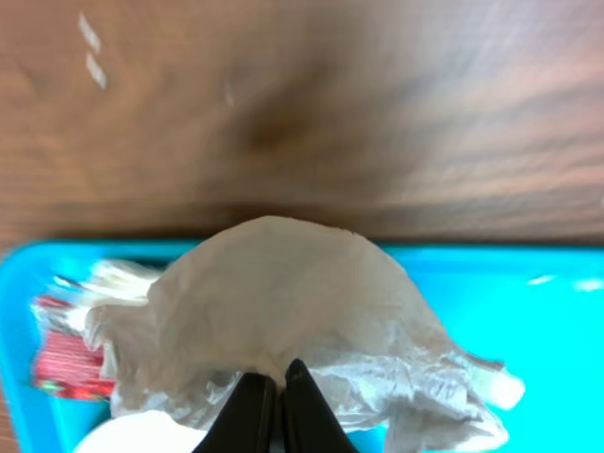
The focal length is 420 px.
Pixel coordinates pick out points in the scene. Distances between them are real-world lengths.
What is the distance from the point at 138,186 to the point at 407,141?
12.0cm

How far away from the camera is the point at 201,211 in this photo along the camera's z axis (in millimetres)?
190

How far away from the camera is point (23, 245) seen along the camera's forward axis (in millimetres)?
208

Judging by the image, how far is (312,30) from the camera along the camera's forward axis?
0.162 meters

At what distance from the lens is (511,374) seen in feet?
0.622

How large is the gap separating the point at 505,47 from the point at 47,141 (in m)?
0.198

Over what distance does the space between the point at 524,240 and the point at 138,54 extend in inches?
7.00

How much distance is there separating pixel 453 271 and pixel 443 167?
1.74 inches

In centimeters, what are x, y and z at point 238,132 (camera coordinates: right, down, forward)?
(-2.7, -4.0, 17.7)

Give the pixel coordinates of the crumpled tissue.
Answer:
(278, 298)

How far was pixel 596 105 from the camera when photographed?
0.518 feet

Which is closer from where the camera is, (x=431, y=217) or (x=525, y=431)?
(x=431, y=217)

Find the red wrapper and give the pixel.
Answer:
(65, 363)

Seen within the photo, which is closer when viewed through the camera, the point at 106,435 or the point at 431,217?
the point at 431,217

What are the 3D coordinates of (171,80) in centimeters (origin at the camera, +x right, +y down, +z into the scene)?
(-5.6, -6.2, 17.4)

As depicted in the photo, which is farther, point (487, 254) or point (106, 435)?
point (106, 435)

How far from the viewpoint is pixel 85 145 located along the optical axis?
0.616 feet

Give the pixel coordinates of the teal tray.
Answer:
(587, 331)

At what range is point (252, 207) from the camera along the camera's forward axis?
186 millimetres

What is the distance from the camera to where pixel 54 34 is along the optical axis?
0.175 m
